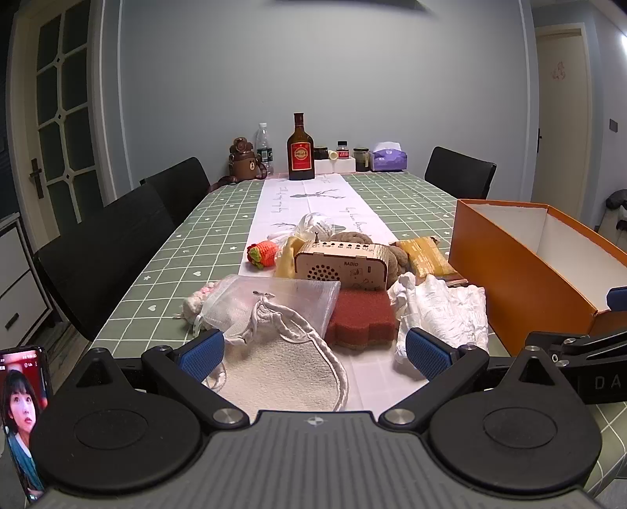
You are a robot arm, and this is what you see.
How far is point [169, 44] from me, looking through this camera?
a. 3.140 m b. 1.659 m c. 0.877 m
c
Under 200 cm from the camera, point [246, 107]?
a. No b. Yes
b
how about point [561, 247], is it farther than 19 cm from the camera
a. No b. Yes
b
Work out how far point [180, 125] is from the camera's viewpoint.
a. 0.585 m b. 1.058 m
b
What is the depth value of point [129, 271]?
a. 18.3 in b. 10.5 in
a
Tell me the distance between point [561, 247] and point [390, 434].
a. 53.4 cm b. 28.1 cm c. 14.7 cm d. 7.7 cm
a
